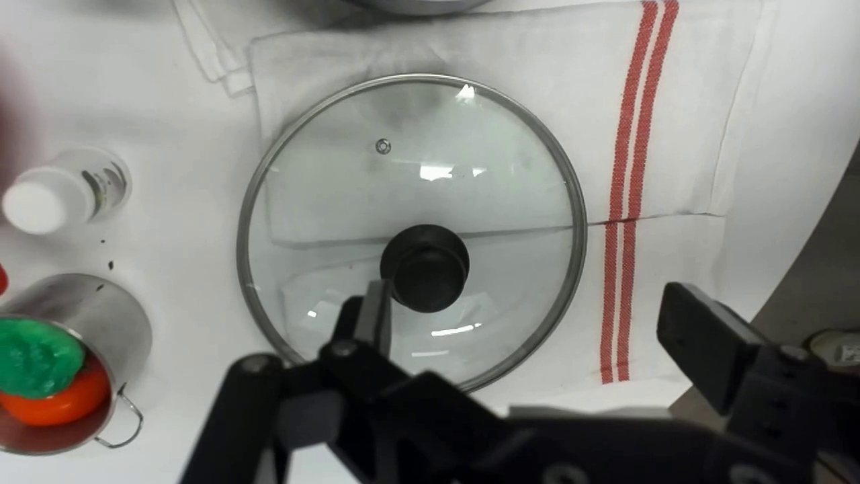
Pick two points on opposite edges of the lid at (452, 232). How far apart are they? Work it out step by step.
Physical size: about 24.6 cm
Edges: (245, 199), (583, 253)
Size in pixels = sqrt((583 - 245)^2 + (253 - 199)^2) = 342 px
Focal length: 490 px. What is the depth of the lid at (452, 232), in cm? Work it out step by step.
Depth = focal length * physical size / size in pixels = 490 * 24.6 / 342 = 35.2 cm
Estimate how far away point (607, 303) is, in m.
0.395
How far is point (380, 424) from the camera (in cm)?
9.7
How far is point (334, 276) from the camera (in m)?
0.357
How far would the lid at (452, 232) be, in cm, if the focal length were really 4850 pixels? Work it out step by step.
Depth = focal length * physical size / size in pixels = 4850 * 24.6 / 342 = 348.9 cm
